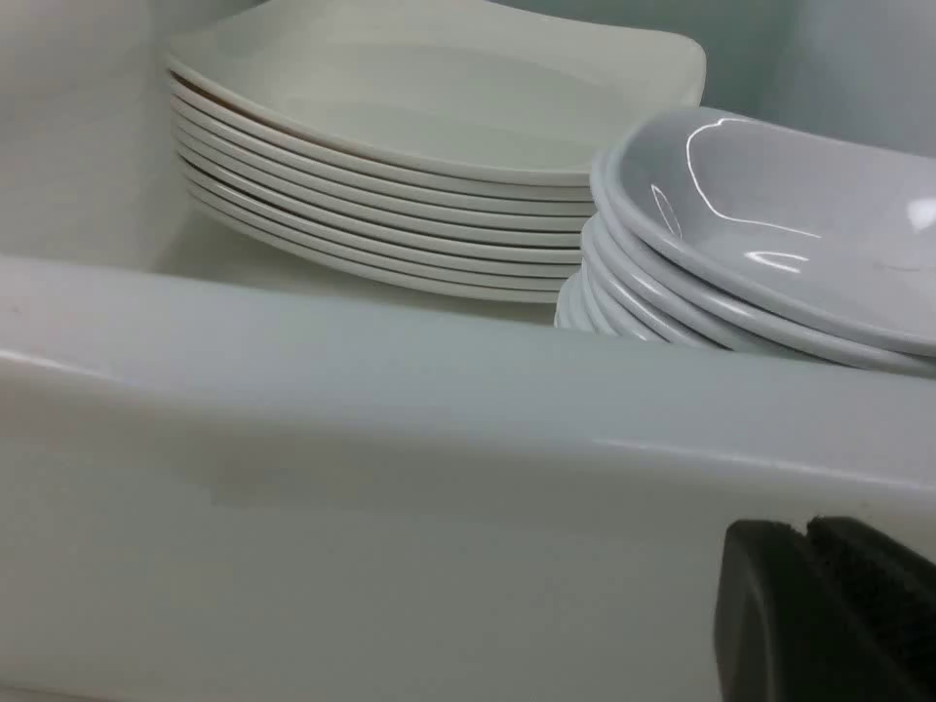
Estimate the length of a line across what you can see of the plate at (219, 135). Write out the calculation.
Physical size: about 15.8 cm
Edges: (181, 128), (539, 219)
Apparent size = sqrt((539 - 181)^2 + (219 - 128)^2) = 369 px
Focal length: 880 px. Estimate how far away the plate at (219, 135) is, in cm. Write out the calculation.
Distance = focal length * physical size / apparent size = 880 * 15.8 / 369 = 37.7 cm
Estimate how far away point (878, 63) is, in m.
0.46
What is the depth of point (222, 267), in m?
0.41
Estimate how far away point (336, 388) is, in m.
0.13
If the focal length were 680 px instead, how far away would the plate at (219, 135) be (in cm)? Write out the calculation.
Distance = focal length * physical size / apparent size = 680 * 15.8 / 369 = 29.1 cm
